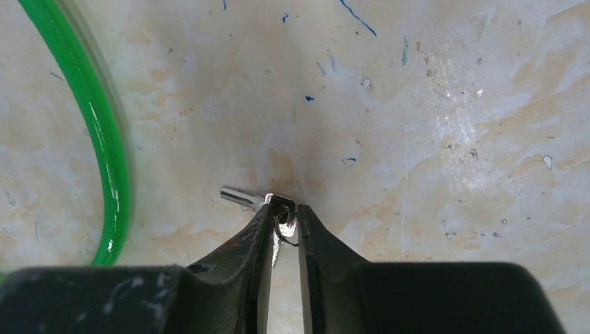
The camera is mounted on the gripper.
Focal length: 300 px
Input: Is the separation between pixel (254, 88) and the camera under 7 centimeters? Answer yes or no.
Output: No.
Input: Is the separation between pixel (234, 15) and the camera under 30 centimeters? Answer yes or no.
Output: Yes.
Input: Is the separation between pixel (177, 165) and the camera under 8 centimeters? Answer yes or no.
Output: No.
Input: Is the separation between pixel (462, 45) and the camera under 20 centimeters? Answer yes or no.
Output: Yes.
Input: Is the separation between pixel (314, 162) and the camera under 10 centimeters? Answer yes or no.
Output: No.
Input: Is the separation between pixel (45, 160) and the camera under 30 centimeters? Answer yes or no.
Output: Yes.
